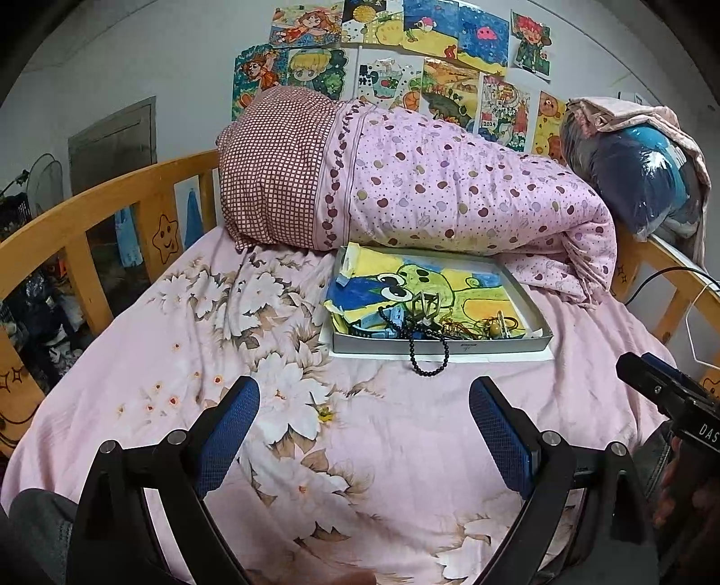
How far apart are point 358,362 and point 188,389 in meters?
0.217

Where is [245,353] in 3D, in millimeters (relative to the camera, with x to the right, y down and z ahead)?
(-150, 65, 331)

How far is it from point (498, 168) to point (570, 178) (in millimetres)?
173

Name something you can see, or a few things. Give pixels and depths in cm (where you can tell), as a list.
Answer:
- black bead bracelet (428, 356)
- shallow grey box (495, 345): 36.2 cm
- rolled pink quilt (450, 189): 46.8 cm

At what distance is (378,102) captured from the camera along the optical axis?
0.928 metres

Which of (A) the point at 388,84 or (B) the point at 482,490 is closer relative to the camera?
(B) the point at 482,490

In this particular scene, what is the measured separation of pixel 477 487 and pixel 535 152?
1.425 m

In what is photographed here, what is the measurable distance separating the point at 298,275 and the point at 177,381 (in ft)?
0.980

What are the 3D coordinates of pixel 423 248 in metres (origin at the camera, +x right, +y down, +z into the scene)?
(0.126, -0.112, 0.543)

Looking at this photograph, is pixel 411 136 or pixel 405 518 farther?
pixel 411 136

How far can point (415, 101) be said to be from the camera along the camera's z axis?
36.24 inches

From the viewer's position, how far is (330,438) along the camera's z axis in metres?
0.254

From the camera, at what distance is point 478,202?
455 mm

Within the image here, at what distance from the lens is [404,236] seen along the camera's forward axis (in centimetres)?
50.5

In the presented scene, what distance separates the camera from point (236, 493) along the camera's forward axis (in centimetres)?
18.3

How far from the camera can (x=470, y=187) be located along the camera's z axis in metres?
0.463

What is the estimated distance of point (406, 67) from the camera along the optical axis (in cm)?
82.8
